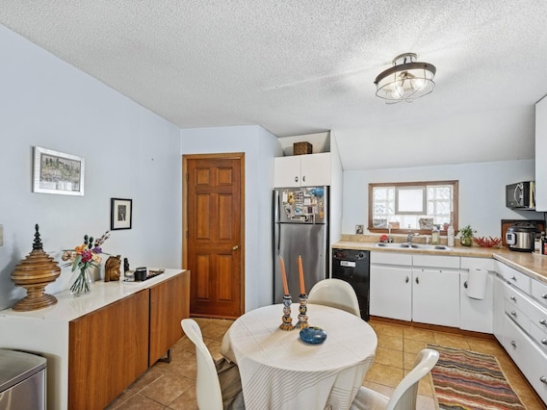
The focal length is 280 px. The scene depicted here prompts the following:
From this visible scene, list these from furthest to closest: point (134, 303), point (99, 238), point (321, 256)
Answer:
point (321, 256) > point (99, 238) > point (134, 303)

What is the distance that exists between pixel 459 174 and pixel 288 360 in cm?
351

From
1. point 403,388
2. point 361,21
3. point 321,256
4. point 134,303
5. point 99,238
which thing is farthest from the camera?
point 321,256

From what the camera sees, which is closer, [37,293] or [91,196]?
[37,293]

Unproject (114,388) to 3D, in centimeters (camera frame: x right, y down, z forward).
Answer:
(-104, 119, 182)

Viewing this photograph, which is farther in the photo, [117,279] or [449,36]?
[117,279]

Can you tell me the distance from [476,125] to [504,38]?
5.49ft

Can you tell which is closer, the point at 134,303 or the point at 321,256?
the point at 134,303

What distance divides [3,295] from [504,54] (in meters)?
3.53

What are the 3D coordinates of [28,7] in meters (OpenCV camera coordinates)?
(-1.32, -1.06, 1.51)

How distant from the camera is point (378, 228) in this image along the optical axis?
3.96 meters

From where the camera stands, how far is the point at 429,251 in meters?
3.11

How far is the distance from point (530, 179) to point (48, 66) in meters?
4.90

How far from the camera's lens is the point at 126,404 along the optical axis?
1958mm

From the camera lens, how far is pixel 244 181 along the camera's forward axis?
135 inches

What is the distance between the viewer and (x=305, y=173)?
3.60m

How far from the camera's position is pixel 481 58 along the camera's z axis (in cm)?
188

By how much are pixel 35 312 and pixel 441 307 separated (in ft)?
11.8

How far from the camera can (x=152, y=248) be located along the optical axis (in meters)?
3.05

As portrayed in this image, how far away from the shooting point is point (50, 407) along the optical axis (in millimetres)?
1555

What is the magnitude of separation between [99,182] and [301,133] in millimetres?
2463

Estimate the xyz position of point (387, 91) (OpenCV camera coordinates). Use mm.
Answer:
(887, -879, 2153)

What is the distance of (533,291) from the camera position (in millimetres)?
2058
